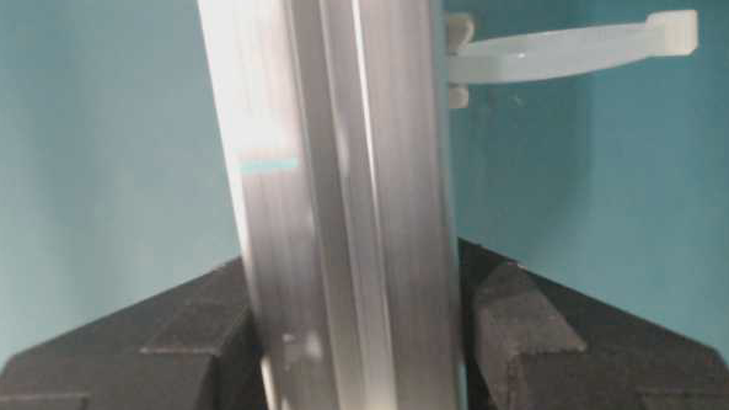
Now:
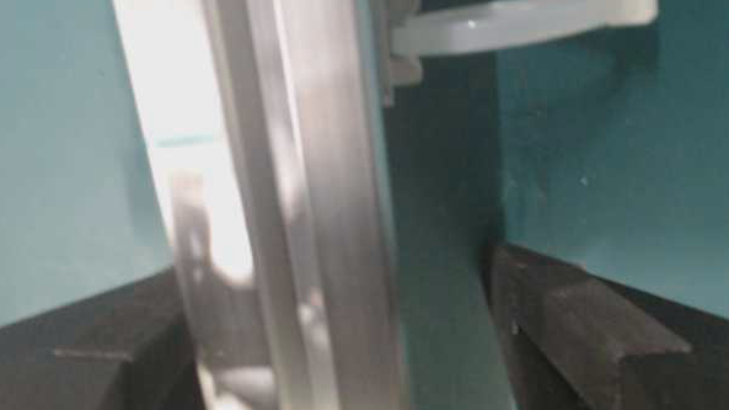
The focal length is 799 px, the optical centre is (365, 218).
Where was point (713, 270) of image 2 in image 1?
[611, 158]
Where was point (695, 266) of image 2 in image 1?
[599, 155]
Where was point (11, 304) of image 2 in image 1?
[128, 166]
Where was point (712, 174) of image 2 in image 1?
[609, 89]
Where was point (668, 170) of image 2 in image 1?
[580, 85]
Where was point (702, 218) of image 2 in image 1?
[603, 120]
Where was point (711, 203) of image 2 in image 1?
[609, 110]
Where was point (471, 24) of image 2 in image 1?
moved
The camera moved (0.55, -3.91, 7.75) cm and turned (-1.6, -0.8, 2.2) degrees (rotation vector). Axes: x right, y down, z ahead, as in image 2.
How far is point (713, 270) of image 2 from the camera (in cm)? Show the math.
Match in image 1: (611, 158)
Lens distortion: small
With the camera's turn undone = (611, 158) rotated by (1.6, 0.8, -2.2) degrees = (621, 126)
Disparity in y = 126 - 270 = -144 px
Pixels from centre = 126 - 218 = -92 px
Depth = (focal length * move down - pixels from centre * move ahead) / disparity = (799 * (-3.91) - (-92) * 7.75) / (-144) = (-3124.09 - (-713)) / (-144) = -2411.09 / (-144) = 16.7 cm
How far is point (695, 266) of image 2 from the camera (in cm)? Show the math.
Match in image 1: (599, 155)
Lens distortion: small
With the camera's turn undone = (599, 155) rotated by (1.6, 0.8, -2.2) degrees = (609, 123)
Disparity in y = 123 - 266 = -143 px
Pixels from centre = 123 - 218 = -95 px
Depth = (focal length * move down - pixels from centre * move ahead) / disparity = (799 * (-3.91) - (-95) * 7.75) / (-143) = (-3124.09 - (-736.25)) / (-143) = -2387.84 / (-143) = 16.7 cm
